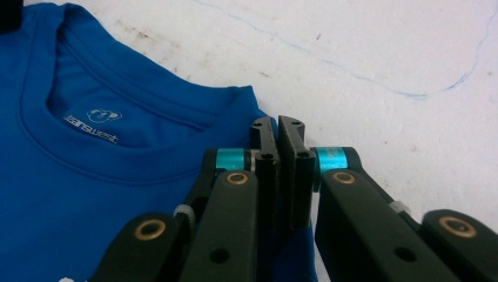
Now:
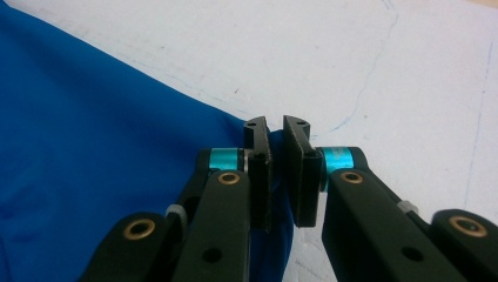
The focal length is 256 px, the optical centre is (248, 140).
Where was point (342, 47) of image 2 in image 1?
out of view
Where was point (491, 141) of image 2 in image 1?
out of view
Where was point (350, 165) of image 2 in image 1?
on the gripper
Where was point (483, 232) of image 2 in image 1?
on the gripper
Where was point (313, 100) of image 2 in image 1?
[417, 51]
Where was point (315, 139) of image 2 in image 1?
[424, 99]
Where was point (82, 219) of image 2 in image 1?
[144, 182]
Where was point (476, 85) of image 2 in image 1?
out of view
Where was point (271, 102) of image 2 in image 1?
[364, 52]
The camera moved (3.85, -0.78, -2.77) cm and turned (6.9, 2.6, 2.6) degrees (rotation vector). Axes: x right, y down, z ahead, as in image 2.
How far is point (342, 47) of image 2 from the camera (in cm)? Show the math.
Same point in image 1: out of view, so can't triangulate
Estimated depth ≈ 19.6 cm
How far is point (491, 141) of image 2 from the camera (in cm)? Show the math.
Same point in image 1: out of view, so can't triangulate
Estimated depth ≈ 15.2 cm
